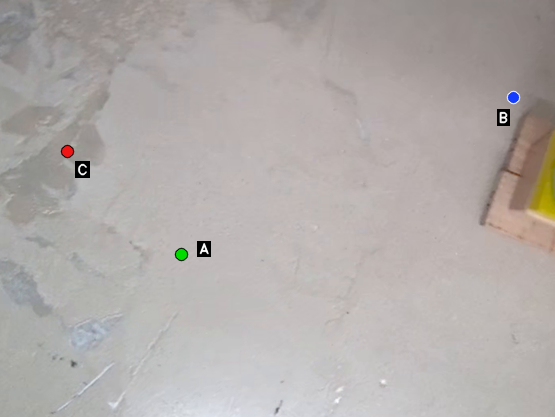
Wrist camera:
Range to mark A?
0.271 metres.
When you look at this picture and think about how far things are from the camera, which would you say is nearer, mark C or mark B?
Mark B.
